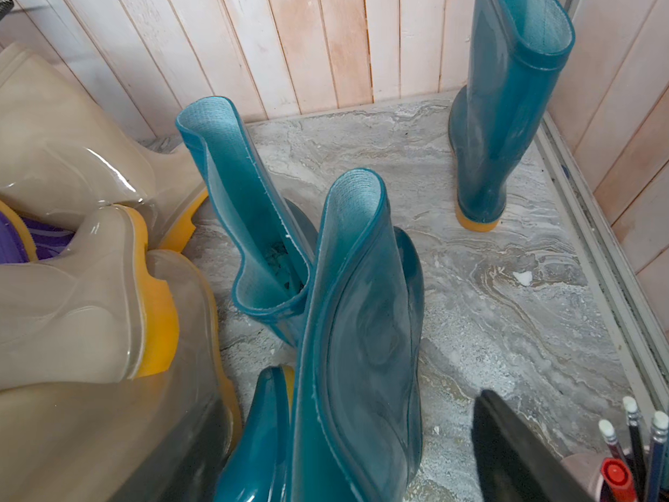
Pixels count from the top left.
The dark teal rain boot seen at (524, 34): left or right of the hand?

right

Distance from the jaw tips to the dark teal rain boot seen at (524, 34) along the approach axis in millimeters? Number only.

235

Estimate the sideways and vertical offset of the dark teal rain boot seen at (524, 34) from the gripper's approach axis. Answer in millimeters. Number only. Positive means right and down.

128, -75

